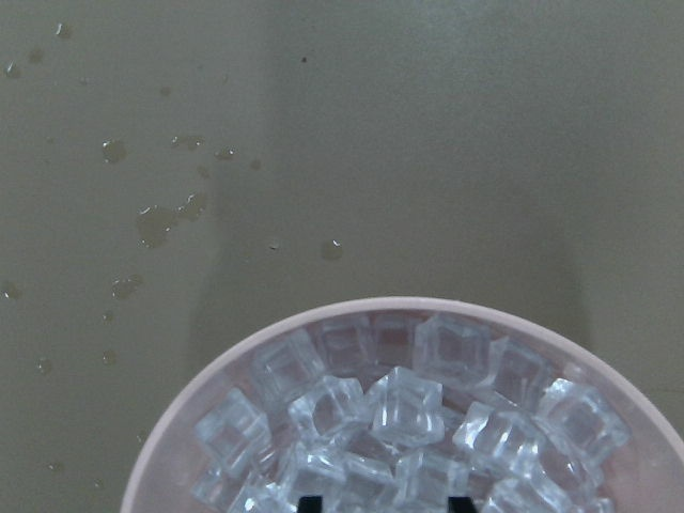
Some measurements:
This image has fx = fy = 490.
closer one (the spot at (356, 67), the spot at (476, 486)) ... spot at (476, 486)
